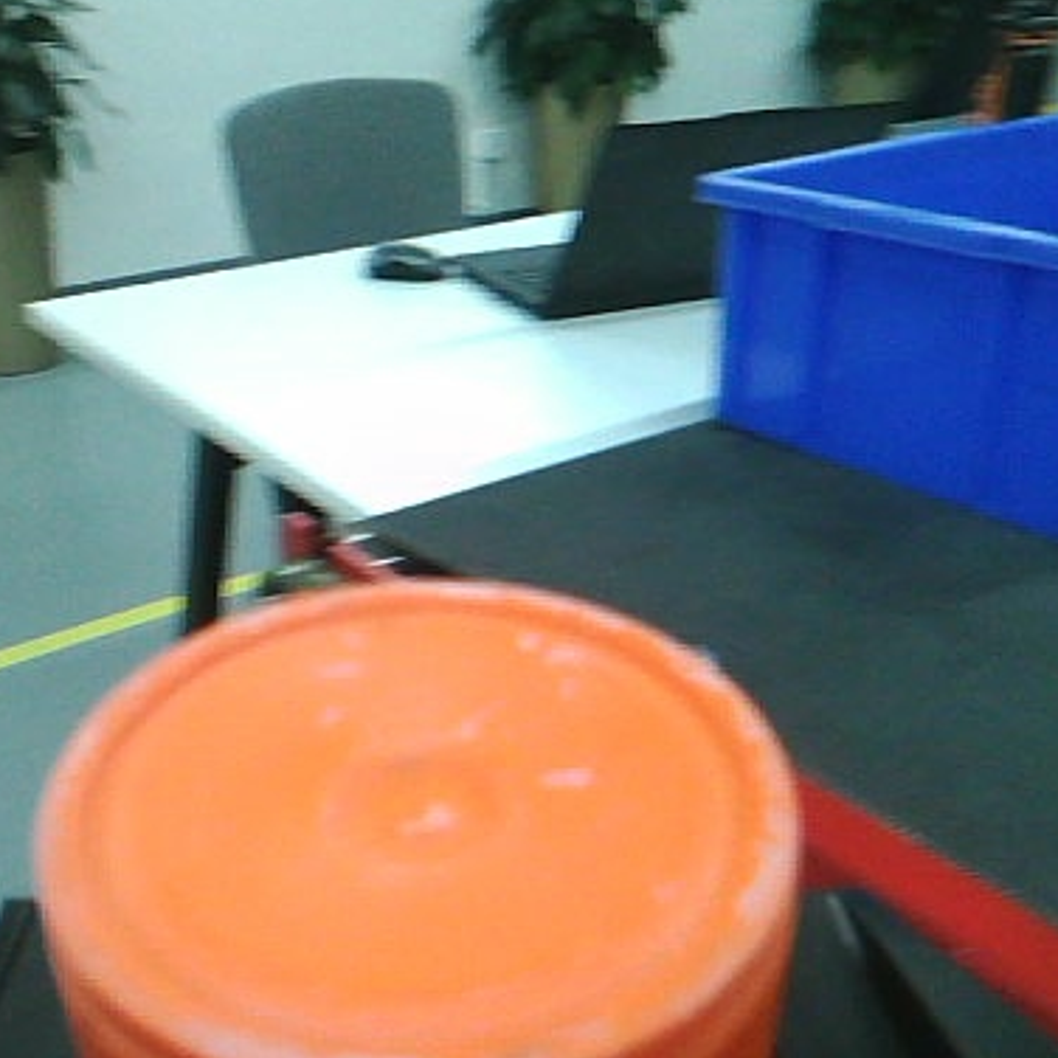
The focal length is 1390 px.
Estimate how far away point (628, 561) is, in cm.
88.5
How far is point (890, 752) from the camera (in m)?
0.678
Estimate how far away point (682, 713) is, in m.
0.095
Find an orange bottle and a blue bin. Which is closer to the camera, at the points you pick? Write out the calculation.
Orange bottle: at (417, 938), depth: about 8.0 cm
Blue bin: at (1036, 316), depth: about 84.6 cm
Depths: 8.0 < 84.6
Closer to the camera: orange bottle
